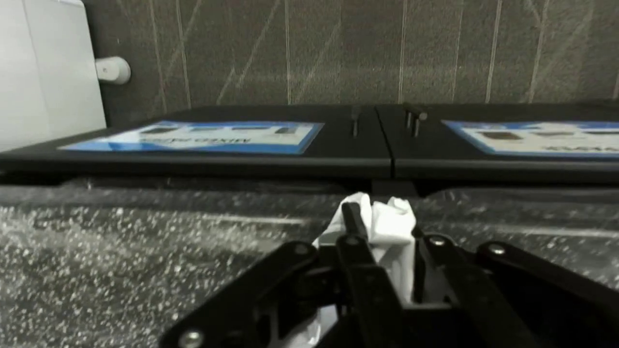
1. Pixel (49,205) is how far from the camera?
[1] 12cm
[2] 33cm
[3] 20cm
3
2. For the log: distance between pixel (502,34) and the paper wad located at (391,224)?
[1] 48cm
[2] 95cm
[3] 24cm
[4] 188cm
2
3. depth from camera for the paper wad located at (391,224)
[1] 155cm
[2] 15cm
[3] 71cm
[4] 32cm
2
4. I want the one farther from the camera, pixel (72,65) or pixel (25,178).
[1] pixel (72,65)
[2] pixel (25,178)
1
